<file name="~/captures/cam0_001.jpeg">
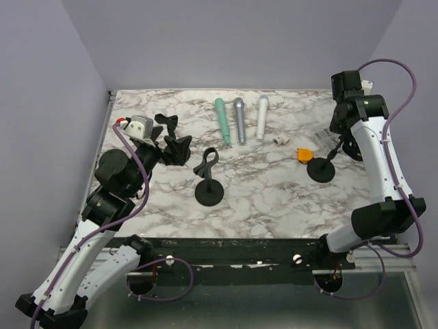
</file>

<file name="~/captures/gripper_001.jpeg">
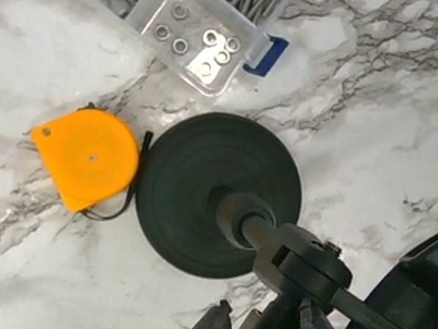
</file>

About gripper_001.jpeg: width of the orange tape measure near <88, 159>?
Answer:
5.6 cm
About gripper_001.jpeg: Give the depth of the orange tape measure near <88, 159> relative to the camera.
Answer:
36.0 cm
